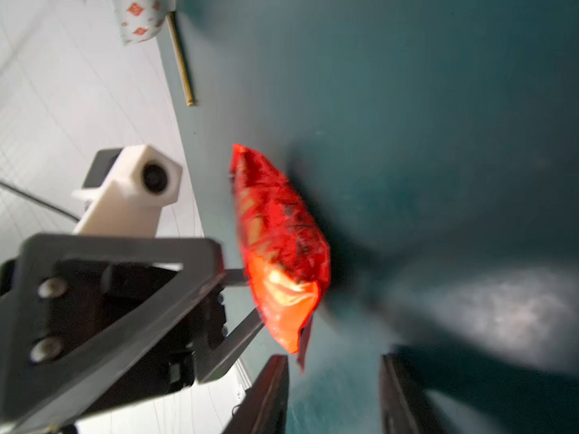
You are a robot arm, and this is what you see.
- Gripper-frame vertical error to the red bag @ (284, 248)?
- Up 1.3 inches.
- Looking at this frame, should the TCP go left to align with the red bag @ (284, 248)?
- Yes.
